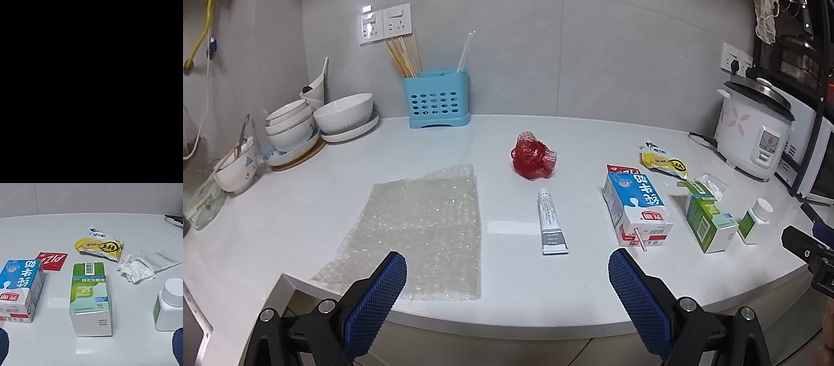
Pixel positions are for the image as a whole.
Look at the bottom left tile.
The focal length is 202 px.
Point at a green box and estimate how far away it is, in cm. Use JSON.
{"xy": [91, 300], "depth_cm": 24.7}
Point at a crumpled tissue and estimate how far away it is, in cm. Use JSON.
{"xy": [136, 271], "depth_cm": 35.0}
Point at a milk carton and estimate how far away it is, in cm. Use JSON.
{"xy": [17, 291], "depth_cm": 27.5}
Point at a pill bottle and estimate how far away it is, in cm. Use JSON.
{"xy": [173, 305], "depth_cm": 23.4}
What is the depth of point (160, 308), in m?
0.246
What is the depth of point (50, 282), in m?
0.354
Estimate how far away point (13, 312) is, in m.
0.264
